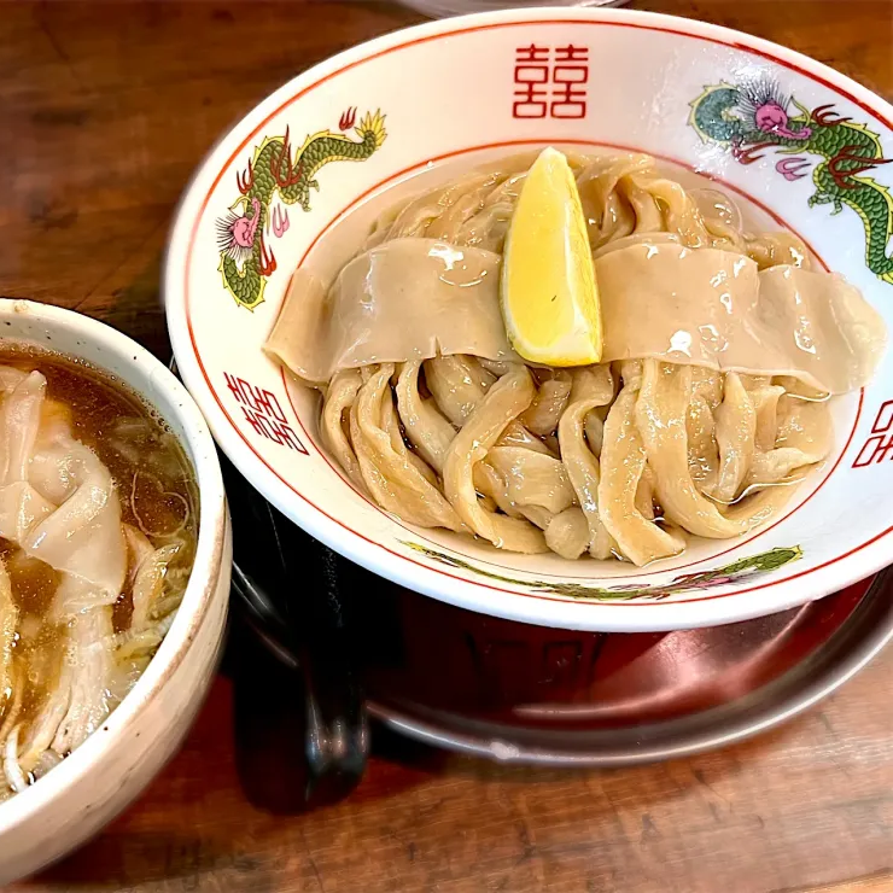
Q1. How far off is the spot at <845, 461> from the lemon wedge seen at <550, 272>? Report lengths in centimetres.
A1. 9.2 cm

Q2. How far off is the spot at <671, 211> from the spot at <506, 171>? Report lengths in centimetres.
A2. 5.7 cm

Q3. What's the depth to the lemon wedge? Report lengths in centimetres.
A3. 33.5 cm

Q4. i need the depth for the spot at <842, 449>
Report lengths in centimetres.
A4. 32.7 cm

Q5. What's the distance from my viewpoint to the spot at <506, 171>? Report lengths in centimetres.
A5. 39.7 cm

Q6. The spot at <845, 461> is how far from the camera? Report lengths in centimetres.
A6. 32.3 cm

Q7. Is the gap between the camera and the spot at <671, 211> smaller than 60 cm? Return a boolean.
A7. True

